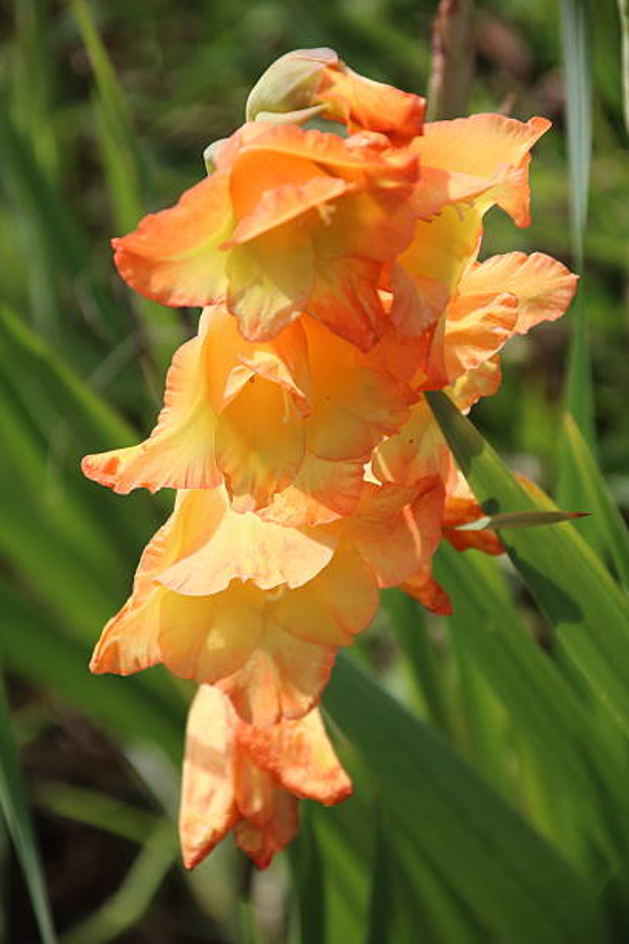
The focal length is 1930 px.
The bunch of blossoms @ <312, 414> to the ruffled petal @ <207, 776>, how far? Tell me briefly.
213 mm or so.

Compared with the bunch of blossoms, is the ruffled petal @ <207, 776> farther from the camera? Reply YES or NO.
YES

Can you tell if the spot at pixel <156, 569> is more than 1400 mm away from the camera? Reply YES or NO.
NO

From the spot at pixel <156, 569>, how far is the spot at pixel <224, 261>? Tell me briefly.
That's roughly 134 mm.

Which has the larger distance to the camera, the spot at pixel <578, 40> or the spot at pixel <224, 261>? Tell me briefly.
The spot at pixel <578, 40>, by depth.

Camera-to-spot at pixel <310, 750> range? Tell me briefly.
The camera is 808 mm from the spot at pixel <310, 750>.

Q: distance between the spot at pixel <310, 750> and the spot at pixel <578, 40>? Tell me briefly.
It's about 341 mm.

